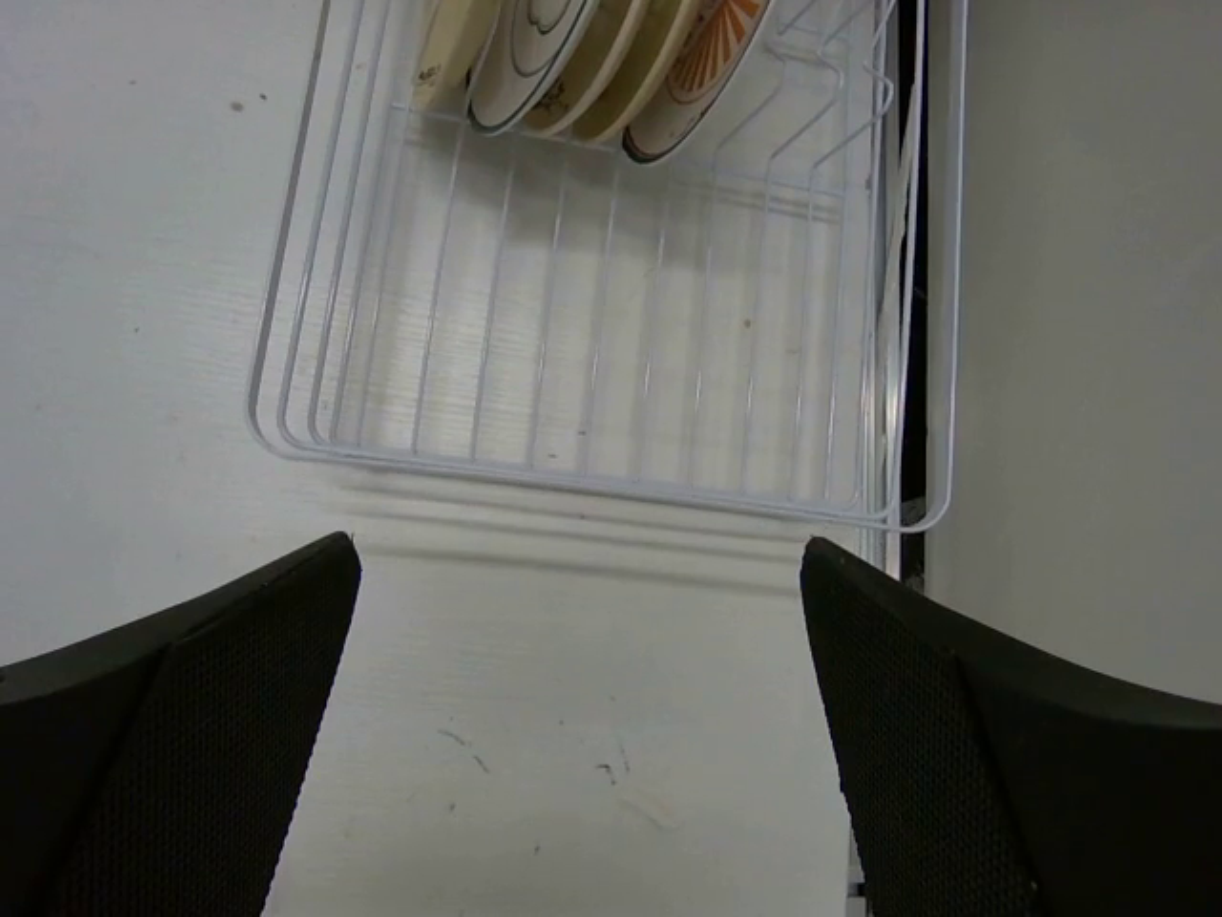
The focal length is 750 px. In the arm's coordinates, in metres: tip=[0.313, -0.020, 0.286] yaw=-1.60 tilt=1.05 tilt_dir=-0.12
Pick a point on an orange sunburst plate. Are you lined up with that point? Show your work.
Orange sunburst plate: pixel (695, 46)
Going straight down, the gripper lands at: (521, 575)
Gap right in the picture ≈ 0.073 m
Gap up in the picture ≈ 0.258 m
Picture right, in the arm's axes = (cos(yaw), sin(yaw)) = (cos(-1.60), sin(-1.60)) = (-0.029, -1.000)
Picture up, in the arm's axes = (-sin(yaw), cos(yaw)) = (1.000, -0.029)
Move = gap right × picture right + gap up × picture up = 0.073 × (-0.029, -1.000) + 0.258 × (1.000, -0.029) = (0.256, -0.080) m
Goal = tip + move = (0.313, -0.020) + (0.256, -0.080) = (0.569, -0.100) m
Length of the move = √(0.256² + (-0.080)²) = 0.268 m
Lined up (within 0.02 m)? 0.268 ≥ 0.02, so no
